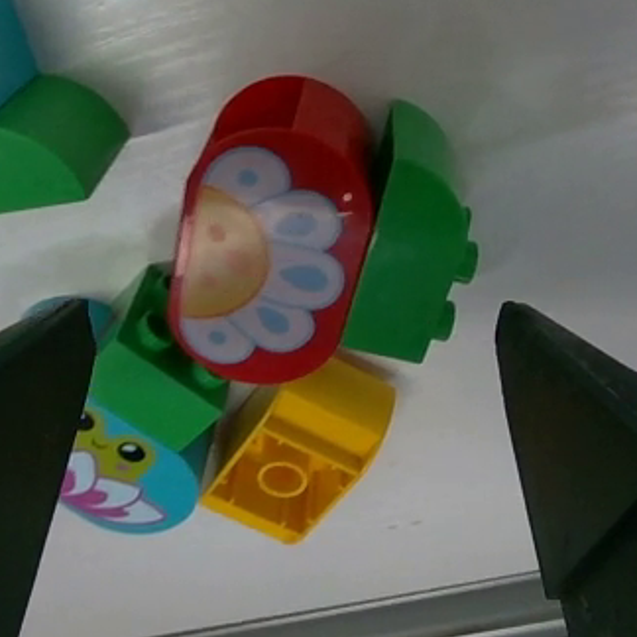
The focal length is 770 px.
Input: Tell me whether the green brick seen at <413, 242> needs to go down or up in the image to reach the yellow brick seen at <301, 447>.
Output: Down
Input: relative to the yellow brick seen at <301, 447>, is the green brick seen at <413, 242> left or right in the picture?
Output: Right
Input: The yellow brick seen at <301, 447> narrower than 2 centimetres? Return a boolean.
Output: False
